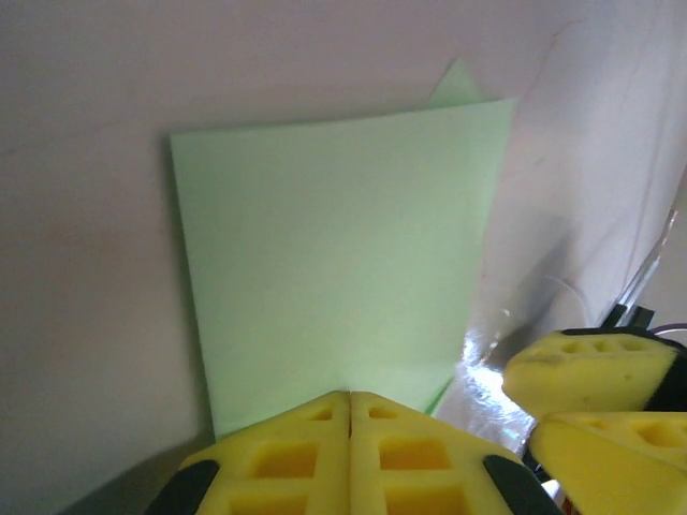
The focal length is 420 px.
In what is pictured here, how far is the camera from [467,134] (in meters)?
0.108

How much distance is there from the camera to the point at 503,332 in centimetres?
18.6

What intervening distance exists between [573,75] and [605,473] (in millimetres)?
127

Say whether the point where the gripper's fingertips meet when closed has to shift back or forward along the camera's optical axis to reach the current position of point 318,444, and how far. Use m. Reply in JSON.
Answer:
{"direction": "back", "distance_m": 0.024}

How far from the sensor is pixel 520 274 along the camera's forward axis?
0.175m

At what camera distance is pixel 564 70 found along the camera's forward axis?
139mm

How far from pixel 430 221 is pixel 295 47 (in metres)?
0.059

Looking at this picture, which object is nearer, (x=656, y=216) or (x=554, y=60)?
(x=554, y=60)

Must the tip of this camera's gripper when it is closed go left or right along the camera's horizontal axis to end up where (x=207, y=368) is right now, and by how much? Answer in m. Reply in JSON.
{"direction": "left", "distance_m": 0.025}

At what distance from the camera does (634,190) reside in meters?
0.293

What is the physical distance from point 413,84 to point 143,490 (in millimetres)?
91

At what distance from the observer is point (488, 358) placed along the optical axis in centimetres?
18.3

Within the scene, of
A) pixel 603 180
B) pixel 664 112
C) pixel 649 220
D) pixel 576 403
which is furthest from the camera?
pixel 649 220

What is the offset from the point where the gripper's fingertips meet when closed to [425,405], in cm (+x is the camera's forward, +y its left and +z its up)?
(5.2, -2.7, -1.6)

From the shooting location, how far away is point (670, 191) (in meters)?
0.429

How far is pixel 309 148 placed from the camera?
0.238 ft

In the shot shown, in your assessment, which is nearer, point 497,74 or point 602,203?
point 497,74

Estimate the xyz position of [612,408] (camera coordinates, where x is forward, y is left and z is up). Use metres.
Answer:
(0.165, -0.106, -0.060)

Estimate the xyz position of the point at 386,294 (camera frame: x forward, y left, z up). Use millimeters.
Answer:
(105, -11, -9)

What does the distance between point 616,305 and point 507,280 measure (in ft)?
1.085

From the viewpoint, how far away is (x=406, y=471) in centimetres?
6.1

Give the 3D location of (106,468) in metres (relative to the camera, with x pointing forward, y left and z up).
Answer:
(0.064, 0.037, -0.033)

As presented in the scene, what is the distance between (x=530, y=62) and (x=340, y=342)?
0.096 m

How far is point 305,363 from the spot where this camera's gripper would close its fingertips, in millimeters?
16

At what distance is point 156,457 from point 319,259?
0.147 ft

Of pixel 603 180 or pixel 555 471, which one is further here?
pixel 603 180

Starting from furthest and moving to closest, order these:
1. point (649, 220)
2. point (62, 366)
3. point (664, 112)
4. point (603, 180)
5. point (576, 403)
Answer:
point (649, 220), point (664, 112), point (603, 180), point (576, 403), point (62, 366)
